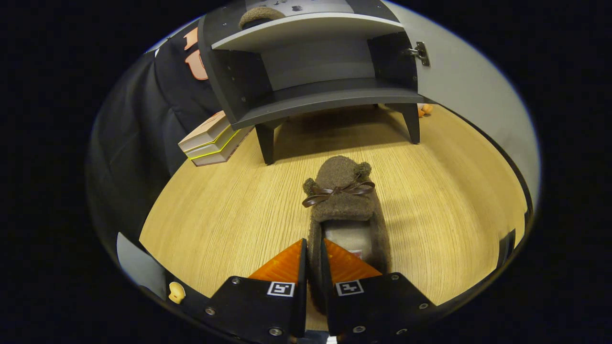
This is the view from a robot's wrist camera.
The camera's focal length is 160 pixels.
In the actual world, pixel <191, 109> is how far from the dark grey shoe cabinet at <306, 67>?
around 68.7 cm
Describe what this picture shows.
A gripper with two orange-tipped jaws reaches towards a fuzzy brown slipper on a wooden surface, with an open dark grey cabinet on legs behind it and a stack of boxes or books to the left.
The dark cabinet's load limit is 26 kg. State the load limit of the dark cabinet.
26 kg
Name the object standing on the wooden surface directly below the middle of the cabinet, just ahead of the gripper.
It is a fuzzy slipper with a bow on it.
what is distance of the dark grey shoe cabinet at <306, 67> to the camera
around 33.0 cm
Depth check: is pixel <435, 213> in front of pixel <262, 86> from the camera's point of view? True or false?
true
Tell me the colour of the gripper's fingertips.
The gripper's fingertips are orange.
